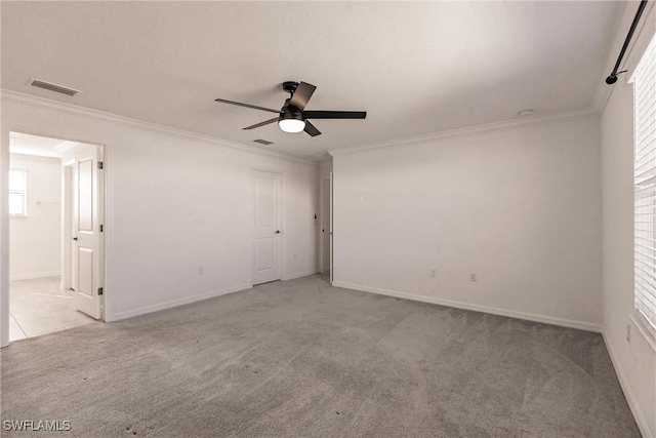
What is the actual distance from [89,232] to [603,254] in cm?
609

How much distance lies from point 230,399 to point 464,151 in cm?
403

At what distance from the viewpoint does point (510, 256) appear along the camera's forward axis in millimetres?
3898

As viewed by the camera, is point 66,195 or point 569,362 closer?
point 569,362

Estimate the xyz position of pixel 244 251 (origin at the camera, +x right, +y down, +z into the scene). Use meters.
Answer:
(-1.45, 0.57, 5.29)

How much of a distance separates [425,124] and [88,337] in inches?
182

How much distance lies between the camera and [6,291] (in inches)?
118

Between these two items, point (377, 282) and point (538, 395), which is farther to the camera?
point (377, 282)

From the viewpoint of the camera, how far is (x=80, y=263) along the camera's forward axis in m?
4.09

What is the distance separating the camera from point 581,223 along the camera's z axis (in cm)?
348

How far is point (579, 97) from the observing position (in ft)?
10.2

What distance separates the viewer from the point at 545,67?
2471 mm

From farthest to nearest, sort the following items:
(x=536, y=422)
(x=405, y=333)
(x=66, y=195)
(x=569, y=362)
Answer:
(x=66, y=195) > (x=405, y=333) > (x=569, y=362) > (x=536, y=422)

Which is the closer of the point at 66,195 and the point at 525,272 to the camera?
the point at 525,272

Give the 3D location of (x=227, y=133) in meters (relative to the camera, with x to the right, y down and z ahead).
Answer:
(-1.50, -1.26, 4.52)

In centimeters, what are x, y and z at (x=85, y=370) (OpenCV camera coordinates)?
(-200, 125, 251)

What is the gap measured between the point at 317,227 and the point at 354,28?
16.7 feet

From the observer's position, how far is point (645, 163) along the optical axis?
185 centimetres

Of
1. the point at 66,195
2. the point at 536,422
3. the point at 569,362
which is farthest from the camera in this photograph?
the point at 66,195

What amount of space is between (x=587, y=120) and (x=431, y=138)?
1774 millimetres

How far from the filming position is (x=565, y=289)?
11.7 ft

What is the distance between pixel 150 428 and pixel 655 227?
3.16 metres

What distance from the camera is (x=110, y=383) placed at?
232 cm
